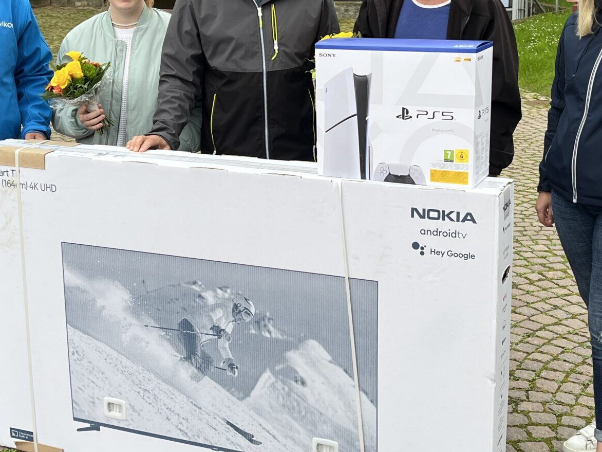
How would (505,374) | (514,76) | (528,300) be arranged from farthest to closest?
(528,300) → (514,76) → (505,374)

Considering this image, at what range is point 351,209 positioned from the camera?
287cm

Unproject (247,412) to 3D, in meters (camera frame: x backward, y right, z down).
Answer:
(-3.26, -0.18, 0.63)

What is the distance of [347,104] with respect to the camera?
9.31 feet

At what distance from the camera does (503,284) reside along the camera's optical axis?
9.17 ft

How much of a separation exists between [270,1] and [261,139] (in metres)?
0.54

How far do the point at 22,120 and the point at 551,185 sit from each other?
215 centimetres

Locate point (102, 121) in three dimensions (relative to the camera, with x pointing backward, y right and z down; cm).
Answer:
(-375, -79, -42)

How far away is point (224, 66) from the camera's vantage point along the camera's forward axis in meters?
3.67

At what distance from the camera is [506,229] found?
2.76m

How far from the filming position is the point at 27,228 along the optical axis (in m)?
3.45

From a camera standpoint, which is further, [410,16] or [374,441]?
[410,16]

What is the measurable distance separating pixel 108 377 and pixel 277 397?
676 mm

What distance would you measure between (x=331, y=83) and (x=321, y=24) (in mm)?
917

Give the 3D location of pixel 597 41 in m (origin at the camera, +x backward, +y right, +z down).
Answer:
(-3.05, 0.97, -0.60)

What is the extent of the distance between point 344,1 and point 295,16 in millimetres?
13001

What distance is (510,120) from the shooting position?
366cm

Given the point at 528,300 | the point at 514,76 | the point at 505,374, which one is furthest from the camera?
the point at 528,300

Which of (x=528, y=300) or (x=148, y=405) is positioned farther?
(x=528, y=300)

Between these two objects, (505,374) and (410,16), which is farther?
(410,16)

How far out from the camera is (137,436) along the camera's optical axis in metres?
3.48

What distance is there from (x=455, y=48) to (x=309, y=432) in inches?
53.7

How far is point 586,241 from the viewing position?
3.25 m
